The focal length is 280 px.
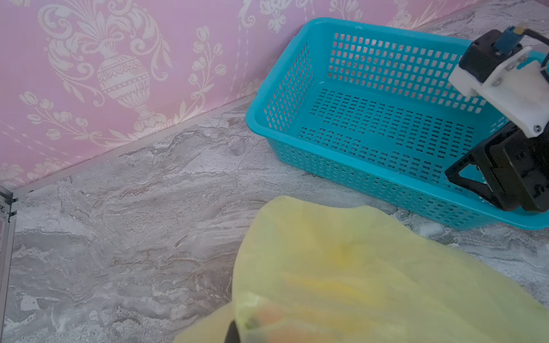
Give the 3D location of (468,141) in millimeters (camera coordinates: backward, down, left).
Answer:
(-476, -44, -301)

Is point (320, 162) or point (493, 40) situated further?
point (320, 162)

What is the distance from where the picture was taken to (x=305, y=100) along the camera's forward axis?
54.6cm

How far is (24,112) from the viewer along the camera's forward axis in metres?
0.422

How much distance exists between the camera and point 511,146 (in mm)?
268

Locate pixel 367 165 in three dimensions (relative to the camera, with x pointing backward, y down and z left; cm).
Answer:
(-35.2, -0.7, -11.0)

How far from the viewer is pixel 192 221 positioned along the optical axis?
0.433m

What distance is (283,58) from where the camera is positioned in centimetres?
45.6

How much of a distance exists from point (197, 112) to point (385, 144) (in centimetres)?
35.7

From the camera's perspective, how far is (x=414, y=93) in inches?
20.12

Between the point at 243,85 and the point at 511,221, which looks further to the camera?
the point at 243,85

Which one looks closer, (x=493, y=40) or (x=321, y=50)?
(x=493, y=40)

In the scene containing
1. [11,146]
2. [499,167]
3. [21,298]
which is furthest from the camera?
[11,146]

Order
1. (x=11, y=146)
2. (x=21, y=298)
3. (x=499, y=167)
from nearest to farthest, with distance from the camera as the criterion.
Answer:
(x=499, y=167)
(x=21, y=298)
(x=11, y=146)

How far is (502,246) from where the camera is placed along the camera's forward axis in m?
0.390

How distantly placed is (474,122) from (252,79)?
389 millimetres

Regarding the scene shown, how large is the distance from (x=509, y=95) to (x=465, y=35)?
41.4 centimetres

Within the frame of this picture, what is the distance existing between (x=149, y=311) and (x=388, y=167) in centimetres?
40.3

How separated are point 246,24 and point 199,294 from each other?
0.411 metres

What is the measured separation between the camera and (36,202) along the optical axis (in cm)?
47.2

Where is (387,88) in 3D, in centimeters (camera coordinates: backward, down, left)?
(-52.8, -13.9, -19.8)

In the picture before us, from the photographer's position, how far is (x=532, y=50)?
1.013 feet

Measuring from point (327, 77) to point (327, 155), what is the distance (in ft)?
0.831
